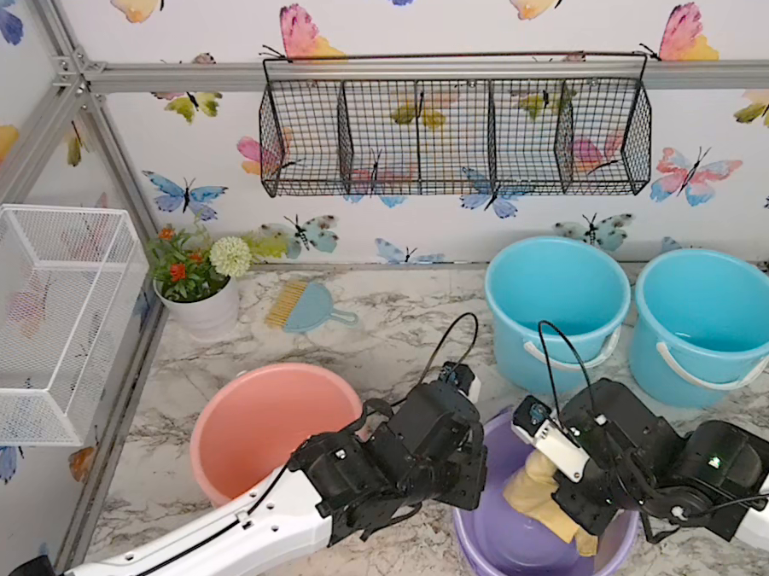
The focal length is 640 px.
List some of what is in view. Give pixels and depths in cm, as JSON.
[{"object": "potted flower plant", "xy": [197, 281], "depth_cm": 102.1}]
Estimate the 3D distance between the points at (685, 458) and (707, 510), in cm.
4.5
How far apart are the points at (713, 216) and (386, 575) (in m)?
0.841
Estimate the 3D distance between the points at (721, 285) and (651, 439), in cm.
50.6
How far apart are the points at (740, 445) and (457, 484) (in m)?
0.281
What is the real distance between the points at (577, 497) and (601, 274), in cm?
41.8
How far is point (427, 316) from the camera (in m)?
1.169
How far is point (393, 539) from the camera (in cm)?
89.9
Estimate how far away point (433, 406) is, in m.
0.559
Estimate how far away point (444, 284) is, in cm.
121.6
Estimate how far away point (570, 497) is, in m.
0.652
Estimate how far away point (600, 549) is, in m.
0.783
